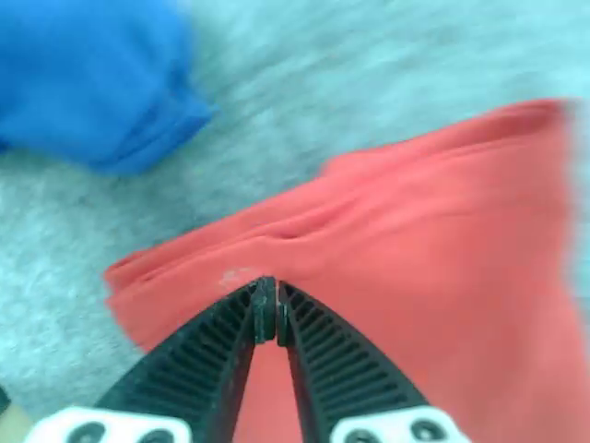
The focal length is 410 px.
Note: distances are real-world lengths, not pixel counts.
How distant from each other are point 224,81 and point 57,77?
5.4cm

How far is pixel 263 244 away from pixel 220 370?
61 mm

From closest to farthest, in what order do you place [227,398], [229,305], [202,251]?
[227,398] → [229,305] → [202,251]

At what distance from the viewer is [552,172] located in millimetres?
146

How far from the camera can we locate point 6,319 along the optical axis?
16.4 centimetres

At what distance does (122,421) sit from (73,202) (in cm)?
10.9

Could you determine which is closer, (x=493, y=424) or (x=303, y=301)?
(x=303, y=301)

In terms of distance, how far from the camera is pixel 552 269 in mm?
153

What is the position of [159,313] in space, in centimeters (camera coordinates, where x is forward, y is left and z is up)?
(15.3, 5.3, -3.3)

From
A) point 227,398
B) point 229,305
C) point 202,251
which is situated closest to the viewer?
point 227,398

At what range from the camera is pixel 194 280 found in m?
0.15

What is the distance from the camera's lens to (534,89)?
150 mm

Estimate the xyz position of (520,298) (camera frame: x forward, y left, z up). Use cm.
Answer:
(15.4, -8.0, -2.8)

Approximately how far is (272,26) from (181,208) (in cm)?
7.3

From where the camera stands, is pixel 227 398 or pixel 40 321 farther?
pixel 40 321

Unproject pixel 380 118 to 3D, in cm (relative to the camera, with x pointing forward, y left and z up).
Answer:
(15.1, -2.8, 3.8)

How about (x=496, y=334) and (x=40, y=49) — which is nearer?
(x=40, y=49)

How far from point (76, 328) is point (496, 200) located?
0.547ft

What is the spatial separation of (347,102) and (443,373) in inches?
4.29

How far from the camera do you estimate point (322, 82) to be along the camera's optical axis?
14.8 cm

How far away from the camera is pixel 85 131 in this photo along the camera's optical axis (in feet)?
0.40

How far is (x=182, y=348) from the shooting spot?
9.7 centimetres

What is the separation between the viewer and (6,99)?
0.11 metres
